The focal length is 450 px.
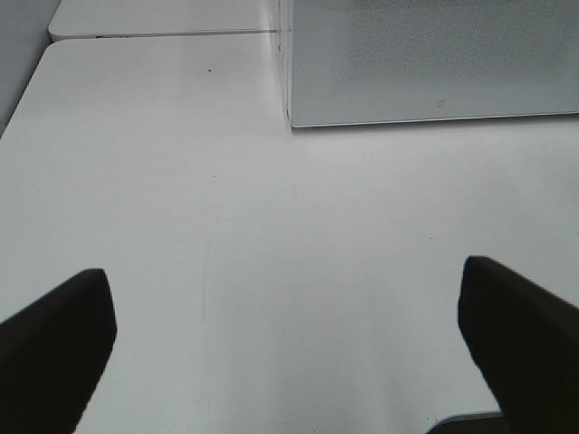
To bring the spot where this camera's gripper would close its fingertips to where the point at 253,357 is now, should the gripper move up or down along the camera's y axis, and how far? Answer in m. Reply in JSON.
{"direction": "down", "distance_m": 0.100}

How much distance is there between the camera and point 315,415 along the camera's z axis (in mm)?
339

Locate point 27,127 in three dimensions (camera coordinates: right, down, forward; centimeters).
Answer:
(-31.8, -8.6, 55.2)

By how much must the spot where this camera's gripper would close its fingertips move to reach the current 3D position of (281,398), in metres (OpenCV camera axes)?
(-0.005, 0.123, 0.225)

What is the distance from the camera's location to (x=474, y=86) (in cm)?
50.8

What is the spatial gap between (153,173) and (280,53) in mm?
239

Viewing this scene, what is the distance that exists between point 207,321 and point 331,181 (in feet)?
0.665

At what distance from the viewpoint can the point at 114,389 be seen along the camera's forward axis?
0.350 metres

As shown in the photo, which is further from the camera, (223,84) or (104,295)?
(223,84)

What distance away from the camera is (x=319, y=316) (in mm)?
390

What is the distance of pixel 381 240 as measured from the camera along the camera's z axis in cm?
44.3

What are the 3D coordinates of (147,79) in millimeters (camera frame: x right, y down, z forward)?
(-193, -163, 619)

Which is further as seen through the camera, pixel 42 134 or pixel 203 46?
pixel 203 46

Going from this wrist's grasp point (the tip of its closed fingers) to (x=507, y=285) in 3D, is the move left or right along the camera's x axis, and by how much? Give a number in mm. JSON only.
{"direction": "right", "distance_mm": 49}

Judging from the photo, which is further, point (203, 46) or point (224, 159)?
point (203, 46)

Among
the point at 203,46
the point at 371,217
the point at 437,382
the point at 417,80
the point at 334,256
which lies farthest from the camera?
the point at 203,46

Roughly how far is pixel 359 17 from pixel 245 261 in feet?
0.849

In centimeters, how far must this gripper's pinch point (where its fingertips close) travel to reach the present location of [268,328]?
27.5

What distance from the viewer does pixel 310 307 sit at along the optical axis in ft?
1.297

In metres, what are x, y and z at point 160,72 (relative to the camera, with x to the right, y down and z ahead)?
(-0.178, -0.174, 0.629)

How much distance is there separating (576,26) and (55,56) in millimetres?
662

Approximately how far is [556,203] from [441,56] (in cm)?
19.7

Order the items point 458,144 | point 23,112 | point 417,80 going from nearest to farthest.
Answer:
point 417,80
point 458,144
point 23,112

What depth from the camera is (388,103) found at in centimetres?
51.6

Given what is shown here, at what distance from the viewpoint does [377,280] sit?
0.413m

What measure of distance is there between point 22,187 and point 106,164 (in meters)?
0.088

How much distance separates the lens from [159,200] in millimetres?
475
